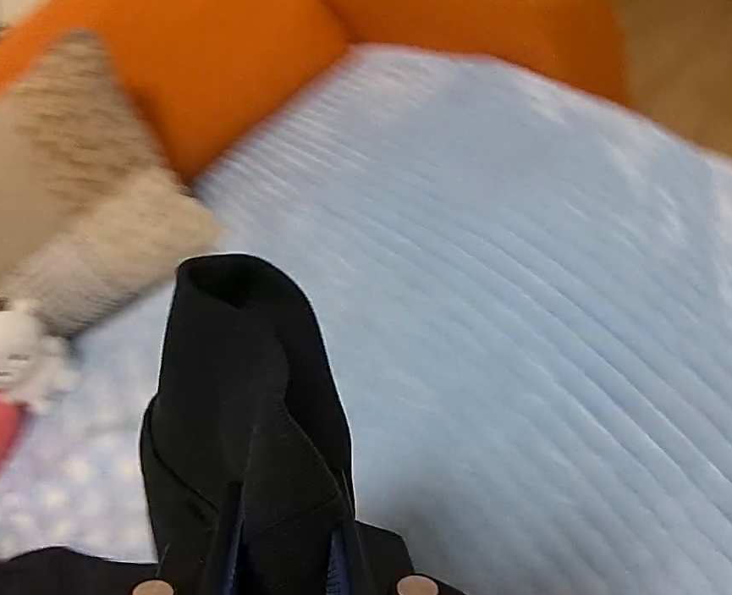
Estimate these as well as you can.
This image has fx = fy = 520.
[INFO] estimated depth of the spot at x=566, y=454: 30.7 cm
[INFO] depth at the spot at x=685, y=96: 115.4 cm
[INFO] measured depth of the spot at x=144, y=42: 68.1 cm
